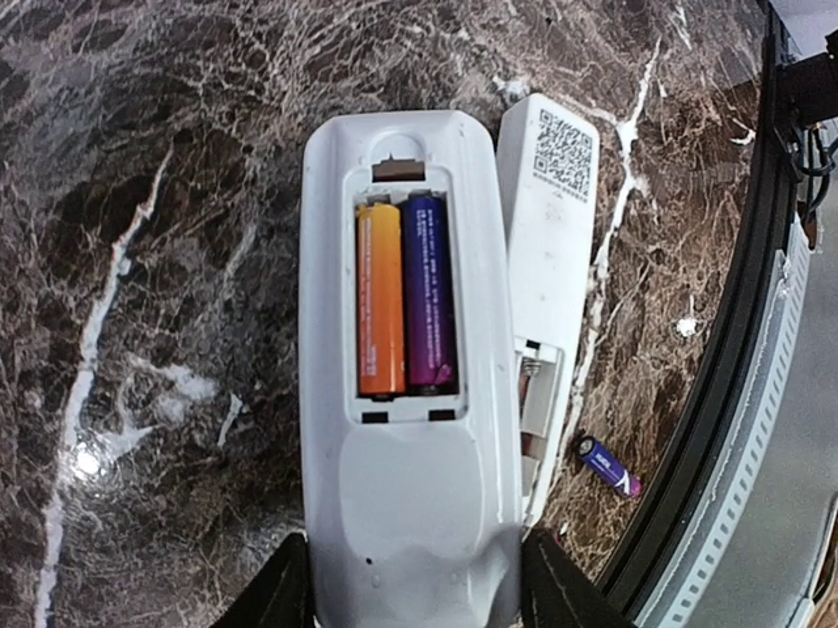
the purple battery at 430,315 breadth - 10 mm
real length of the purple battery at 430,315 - 44 mm
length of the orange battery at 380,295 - 43 mm
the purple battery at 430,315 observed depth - 97 mm
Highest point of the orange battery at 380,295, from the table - 44 mm
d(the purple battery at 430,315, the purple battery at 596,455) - 110 mm
